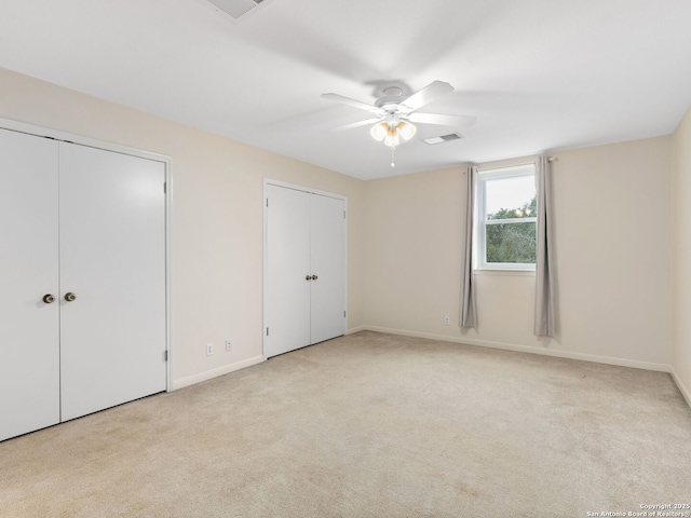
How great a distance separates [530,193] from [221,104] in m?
3.85

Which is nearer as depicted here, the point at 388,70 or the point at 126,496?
the point at 126,496

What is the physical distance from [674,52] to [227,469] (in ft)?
12.1

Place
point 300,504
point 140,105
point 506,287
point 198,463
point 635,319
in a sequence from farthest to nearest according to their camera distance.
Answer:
point 506,287, point 635,319, point 140,105, point 198,463, point 300,504

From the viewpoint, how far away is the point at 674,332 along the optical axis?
12.2ft

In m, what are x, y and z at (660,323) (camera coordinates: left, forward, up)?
(-3.36, 3.92, -0.68)

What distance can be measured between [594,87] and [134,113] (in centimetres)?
372

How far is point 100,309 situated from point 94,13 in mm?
2072

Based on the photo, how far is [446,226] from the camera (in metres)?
5.29

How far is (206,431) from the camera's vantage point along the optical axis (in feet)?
8.49

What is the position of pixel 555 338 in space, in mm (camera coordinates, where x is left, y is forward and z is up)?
(-2565, 4488, -969)

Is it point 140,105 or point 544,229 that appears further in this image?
point 544,229

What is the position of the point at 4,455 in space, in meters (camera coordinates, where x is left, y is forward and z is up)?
(2.10, 2.26, -1.21)

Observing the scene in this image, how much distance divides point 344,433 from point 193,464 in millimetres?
973

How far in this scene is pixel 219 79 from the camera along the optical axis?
8.68 feet

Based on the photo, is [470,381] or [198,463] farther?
[470,381]

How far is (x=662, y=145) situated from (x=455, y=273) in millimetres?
2647

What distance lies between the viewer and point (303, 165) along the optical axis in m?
4.93

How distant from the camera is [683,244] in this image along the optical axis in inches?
129

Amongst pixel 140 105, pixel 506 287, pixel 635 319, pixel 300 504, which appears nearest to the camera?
pixel 300 504

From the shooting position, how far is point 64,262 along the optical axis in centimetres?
274

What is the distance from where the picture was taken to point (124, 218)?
3084 millimetres

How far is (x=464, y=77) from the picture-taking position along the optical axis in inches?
103
